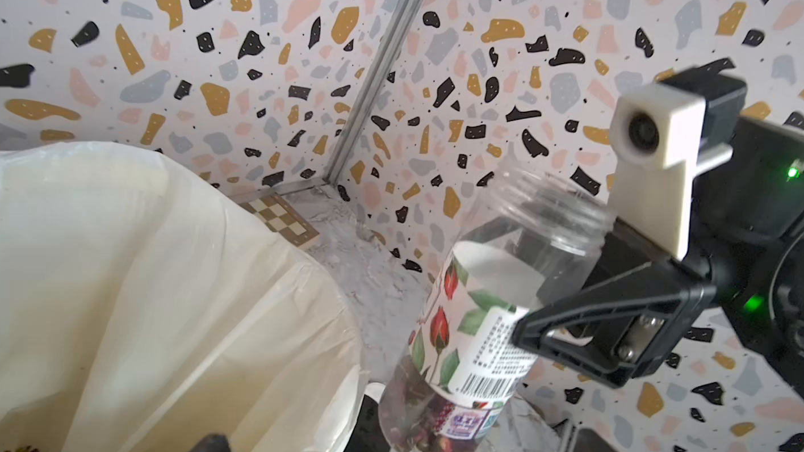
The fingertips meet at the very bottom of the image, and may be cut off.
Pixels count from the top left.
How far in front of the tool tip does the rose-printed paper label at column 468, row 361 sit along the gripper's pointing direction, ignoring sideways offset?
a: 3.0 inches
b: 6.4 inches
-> a: 3.0 inches
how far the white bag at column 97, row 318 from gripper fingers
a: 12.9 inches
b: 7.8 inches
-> a: 12.9 inches
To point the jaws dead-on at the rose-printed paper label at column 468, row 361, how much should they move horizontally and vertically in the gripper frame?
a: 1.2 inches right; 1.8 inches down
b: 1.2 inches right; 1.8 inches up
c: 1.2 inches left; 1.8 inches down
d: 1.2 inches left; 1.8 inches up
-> a: 1.2 inches right; 1.8 inches down
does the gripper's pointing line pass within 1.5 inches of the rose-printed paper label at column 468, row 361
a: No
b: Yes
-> a: No
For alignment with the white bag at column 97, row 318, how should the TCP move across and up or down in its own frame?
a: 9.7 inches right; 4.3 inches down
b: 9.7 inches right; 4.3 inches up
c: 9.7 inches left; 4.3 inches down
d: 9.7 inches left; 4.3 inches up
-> c: 9.7 inches left; 4.3 inches down
